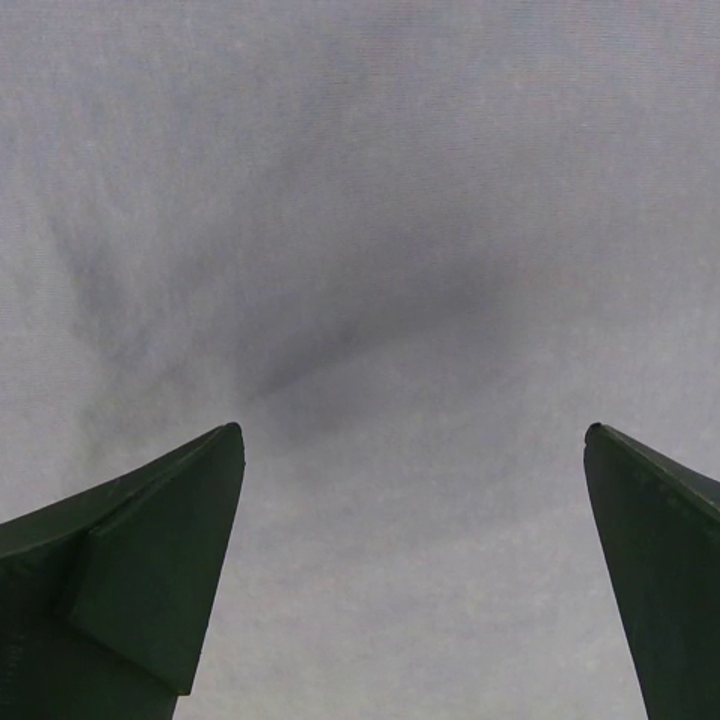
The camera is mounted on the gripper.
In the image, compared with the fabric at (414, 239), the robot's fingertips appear lower.
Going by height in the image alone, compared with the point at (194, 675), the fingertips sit higher.
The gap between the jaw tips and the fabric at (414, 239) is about 5.4 centimeters.
